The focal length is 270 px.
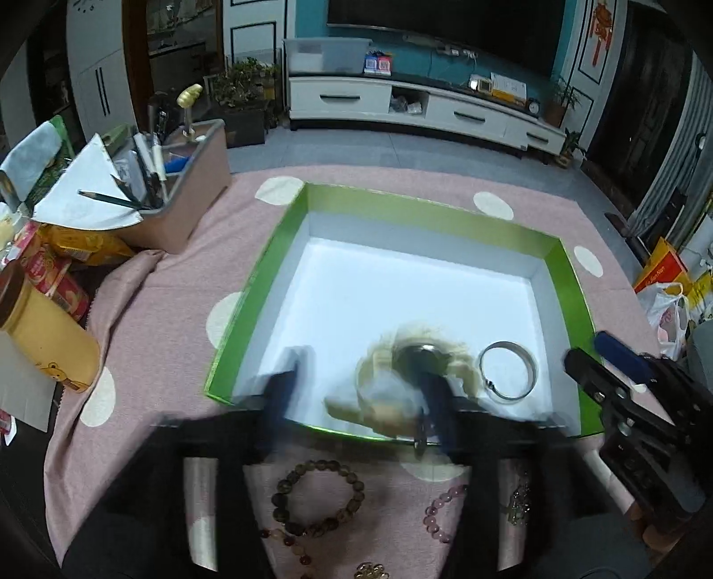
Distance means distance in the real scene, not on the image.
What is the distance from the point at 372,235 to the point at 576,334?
0.226 meters

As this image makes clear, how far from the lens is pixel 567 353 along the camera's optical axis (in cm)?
12.5

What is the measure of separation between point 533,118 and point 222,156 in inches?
79.58

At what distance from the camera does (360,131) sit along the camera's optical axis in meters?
1.563

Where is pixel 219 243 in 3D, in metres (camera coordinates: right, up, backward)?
(-0.159, 0.045, -0.287)

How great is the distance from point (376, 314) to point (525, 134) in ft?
6.665

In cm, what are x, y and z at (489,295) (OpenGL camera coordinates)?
(14.2, -1.4, -26.9)

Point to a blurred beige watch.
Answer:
[387, 409]

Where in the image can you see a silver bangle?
(507, 371)

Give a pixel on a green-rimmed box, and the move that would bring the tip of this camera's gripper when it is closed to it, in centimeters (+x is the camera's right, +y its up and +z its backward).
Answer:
(423, 209), offset (6.3, 10.3, -11.5)

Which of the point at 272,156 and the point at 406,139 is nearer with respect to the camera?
the point at 272,156

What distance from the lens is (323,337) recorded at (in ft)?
0.744

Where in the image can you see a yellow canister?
(49, 339)

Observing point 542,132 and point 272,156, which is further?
point 542,132

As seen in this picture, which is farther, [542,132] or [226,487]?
[542,132]

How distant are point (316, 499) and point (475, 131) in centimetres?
197.4

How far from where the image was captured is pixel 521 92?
142.5 cm

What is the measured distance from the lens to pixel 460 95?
1.312 metres

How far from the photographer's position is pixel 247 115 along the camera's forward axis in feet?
4.064

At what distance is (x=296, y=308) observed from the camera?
0.793 ft

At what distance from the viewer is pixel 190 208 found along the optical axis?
28.0cm
